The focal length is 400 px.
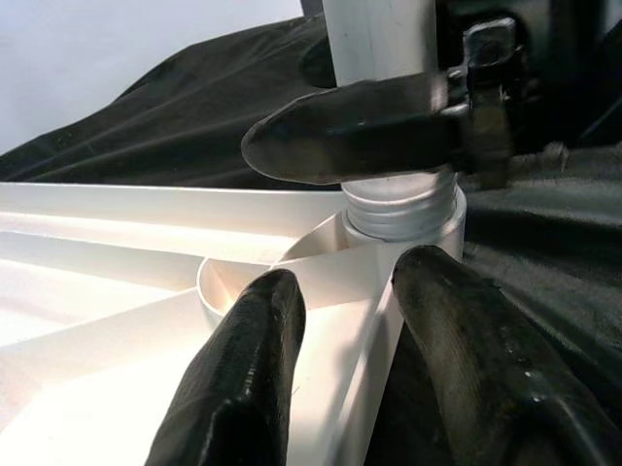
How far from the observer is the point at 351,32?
0.11 metres

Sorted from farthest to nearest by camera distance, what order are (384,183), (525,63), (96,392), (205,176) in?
(205,176), (96,392), (384,183), (525,63)

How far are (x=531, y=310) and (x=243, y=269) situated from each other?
0.399 feet

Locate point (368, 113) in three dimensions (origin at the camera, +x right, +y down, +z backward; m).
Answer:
(0.014, -0.031, -0.102)

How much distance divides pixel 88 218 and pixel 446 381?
290 mm

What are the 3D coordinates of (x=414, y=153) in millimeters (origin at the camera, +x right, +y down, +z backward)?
(26, -20, -103)

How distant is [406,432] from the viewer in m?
0.13

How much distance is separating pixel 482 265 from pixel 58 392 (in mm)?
206

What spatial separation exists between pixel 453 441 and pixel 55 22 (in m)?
0.58

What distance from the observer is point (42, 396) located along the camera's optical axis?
0.18m

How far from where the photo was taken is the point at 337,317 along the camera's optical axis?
6.60 inches

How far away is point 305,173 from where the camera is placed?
0.391ft

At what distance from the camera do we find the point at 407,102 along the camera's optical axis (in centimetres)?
9.9

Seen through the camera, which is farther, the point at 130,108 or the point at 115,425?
the point at 130,108

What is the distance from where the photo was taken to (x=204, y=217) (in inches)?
9.32

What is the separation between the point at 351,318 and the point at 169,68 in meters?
0.46

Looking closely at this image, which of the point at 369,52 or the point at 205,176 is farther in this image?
the point at 205,176

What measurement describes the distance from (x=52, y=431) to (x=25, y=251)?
0.15 meters

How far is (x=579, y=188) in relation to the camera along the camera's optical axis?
19.5cm

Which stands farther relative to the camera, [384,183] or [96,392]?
[96,392]

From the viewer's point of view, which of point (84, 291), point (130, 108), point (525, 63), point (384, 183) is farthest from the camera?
point (130, 108)

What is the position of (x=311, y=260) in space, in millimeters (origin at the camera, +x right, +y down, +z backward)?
(-1, 12, -163)

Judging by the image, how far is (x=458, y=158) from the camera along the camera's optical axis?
4.06 inches
